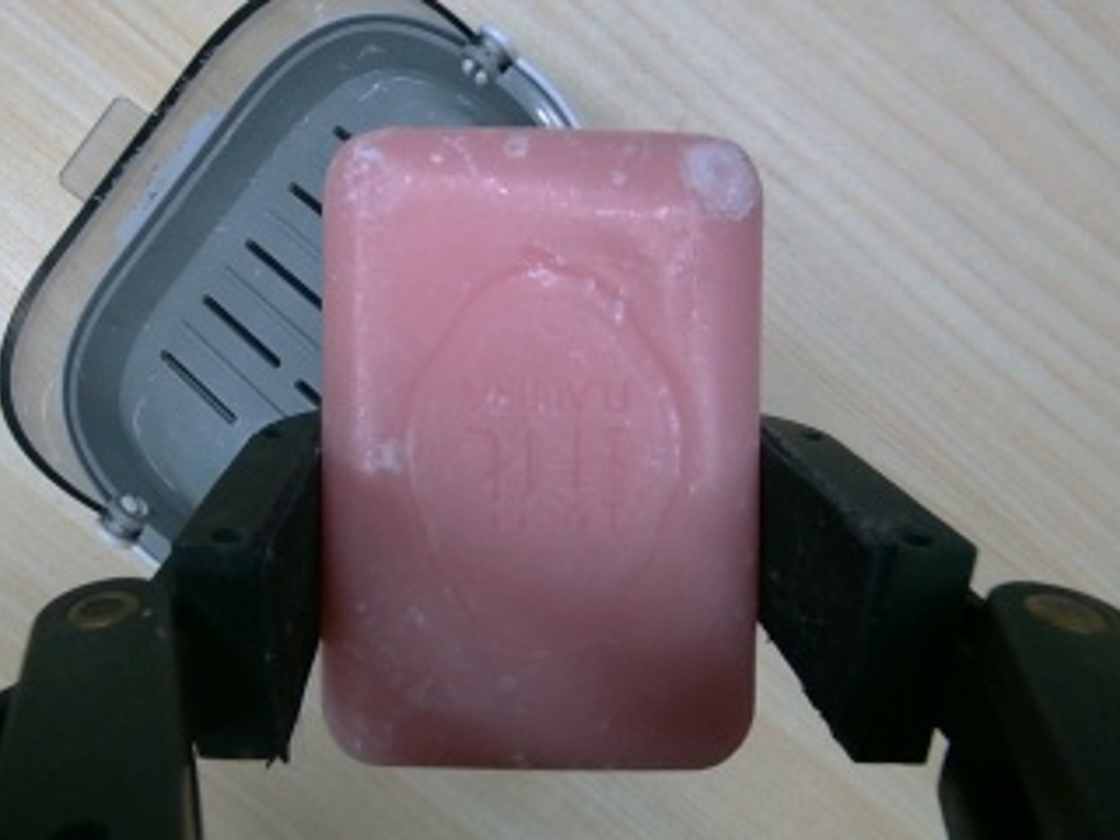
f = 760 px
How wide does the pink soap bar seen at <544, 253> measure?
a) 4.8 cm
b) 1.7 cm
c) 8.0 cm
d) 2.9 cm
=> a
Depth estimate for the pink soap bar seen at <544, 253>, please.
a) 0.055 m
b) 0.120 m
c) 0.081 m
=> c
